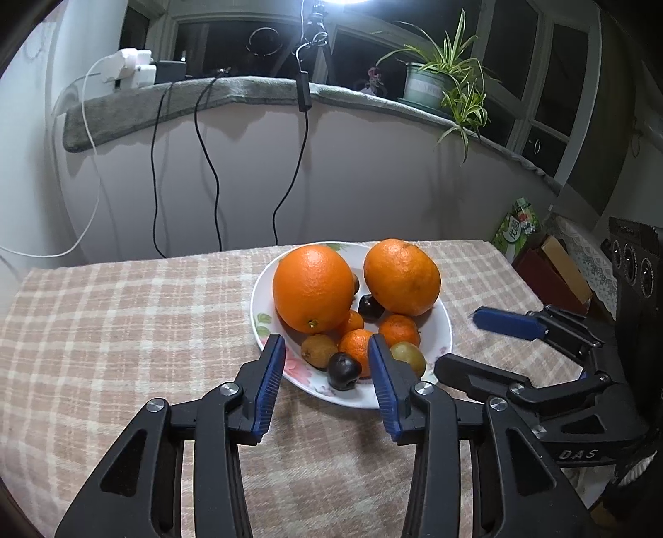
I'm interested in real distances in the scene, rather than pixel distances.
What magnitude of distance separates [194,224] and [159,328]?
0.287 metres

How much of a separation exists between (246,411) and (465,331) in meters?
0.261

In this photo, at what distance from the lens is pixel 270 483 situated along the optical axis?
0.122 m

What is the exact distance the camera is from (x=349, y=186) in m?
0.473

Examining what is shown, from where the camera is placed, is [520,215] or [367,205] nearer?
[367,205]

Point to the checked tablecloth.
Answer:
(124,331)

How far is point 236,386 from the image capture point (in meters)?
0.078

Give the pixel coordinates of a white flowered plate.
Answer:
(265,331)

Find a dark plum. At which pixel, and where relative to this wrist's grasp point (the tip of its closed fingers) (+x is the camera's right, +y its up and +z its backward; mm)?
(343, 370), offset (11, -26, -23)

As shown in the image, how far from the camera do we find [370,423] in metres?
0.168

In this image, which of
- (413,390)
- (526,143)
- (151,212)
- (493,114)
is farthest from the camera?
(526,143)

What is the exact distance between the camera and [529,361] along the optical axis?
22.9 centimetres

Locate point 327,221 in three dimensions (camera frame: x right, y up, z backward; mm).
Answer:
(0, 112, -517)

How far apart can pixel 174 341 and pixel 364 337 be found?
0.159 meters

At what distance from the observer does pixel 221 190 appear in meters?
0.397

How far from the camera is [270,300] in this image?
0.209 meters

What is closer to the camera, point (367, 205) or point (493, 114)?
point (367, 205)

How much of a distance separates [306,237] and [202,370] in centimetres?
38.9

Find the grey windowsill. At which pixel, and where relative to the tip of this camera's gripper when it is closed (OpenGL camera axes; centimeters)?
(248, 89), offset (-11.4, 30.7, -15.6)

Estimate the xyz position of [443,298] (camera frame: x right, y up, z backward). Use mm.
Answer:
(145, -28, -293)

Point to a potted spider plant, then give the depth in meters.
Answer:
(448, 78), 0.378 meters

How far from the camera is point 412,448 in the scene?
0.153 meters
